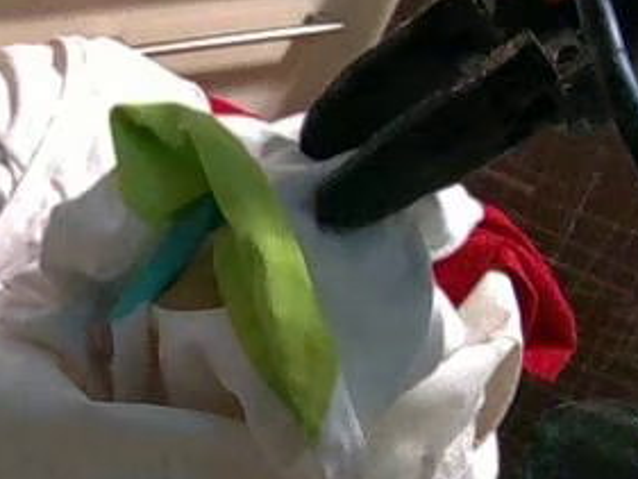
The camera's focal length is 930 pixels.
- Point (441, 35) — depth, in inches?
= 11.7
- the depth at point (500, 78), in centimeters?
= 26.2
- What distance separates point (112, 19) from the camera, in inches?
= 26.7
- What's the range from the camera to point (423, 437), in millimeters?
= 372
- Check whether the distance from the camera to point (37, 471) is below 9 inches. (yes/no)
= No
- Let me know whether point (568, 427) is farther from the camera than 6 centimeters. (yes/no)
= Yes
